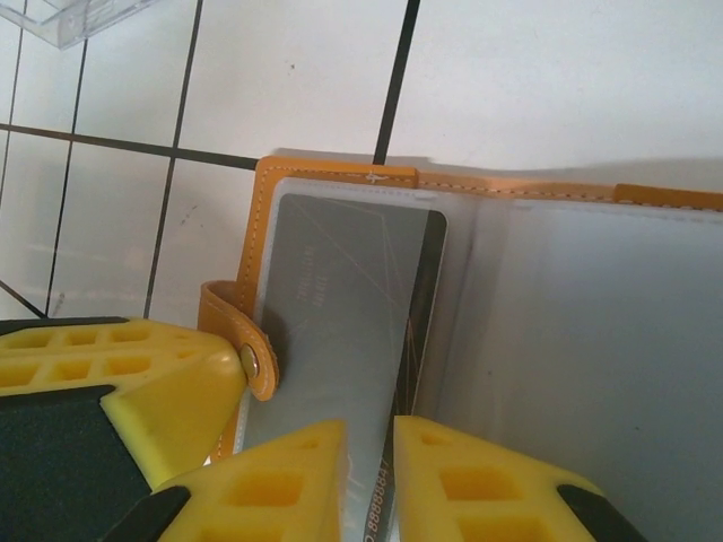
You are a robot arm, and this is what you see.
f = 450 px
Prompt: I need to know: is the point at [193, 453] nearer the camera than the point at [644, 461] is? True or false?
Response: False.

Prompt: What's the depth to the point at [404, 97]?
Response: From the viewpoint of this photo, the point at [404, 97] is 0.115 meters away.

Prompt: Can you tell how far the point at [548, 164] is from the camera?
Response: Relative to the camera, the point at [548, 164] sits at a depth of 0.094 meters.

Prompt: Give me the depth of the point at [476, 480].
Response: Seen from the camera, the point at [476, 480] lies at a depth of 0.071 meters.

Prompt: Tell me the distance from the viewpoint to the point at [120, 28].
Response: The point at [120, 28] appears at a camera distance of 0.207 meters.

Prompt: Is the point at [489, 113] at less than 0.2 meters from the camera? True or false?
Response: True.

